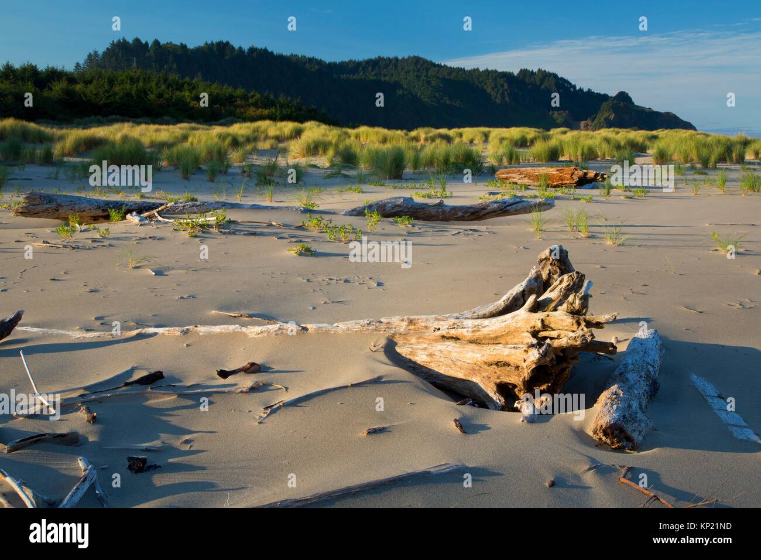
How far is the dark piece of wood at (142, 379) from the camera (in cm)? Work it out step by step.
Endpoints: (123, 386), (162, 371)
True span ~ 22.1 cm
Span in pixels = sqrt((162 - 123)**2 + (386 - 371)**2) = 42 px
Focal length ~ 580 px
Distance from the camera = focal length * true span / span in pixels = 580 * 22.1 / 42 = 305.2 cm
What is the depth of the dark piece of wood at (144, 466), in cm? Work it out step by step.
Endpoints: (126, 466), (161, 466)
True span ~ 13.4 cm
Span in pixels = 161 - 126 = 35 px
Distance from the camera = focal length * true span / span in pixels = 580 * 13.4 / 35 = 222.1 cm
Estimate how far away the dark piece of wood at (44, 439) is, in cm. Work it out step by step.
Endpoints: (0, 445), (80, 436)
True span ~ 33.8 cm
Span in pixels = sqrt((80 - 0)**2 + (445 - 436)**2) = 81 px
Distance from the camera = focal length * true span / span in pixels = 580 * 33.8 / 81 = 242.0 cm
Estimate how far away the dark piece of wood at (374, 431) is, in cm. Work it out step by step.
Endpoints: (361, 433), (388, 428)
True span ~ 12.1 cm
Span in pixels = sqrt((388 - 361)**2 + (433 - 428)**2) = 27 px
Distance from the camera = focal length * true span / span in pixels = 580 * 12.1 / 27 = 259.9 cm
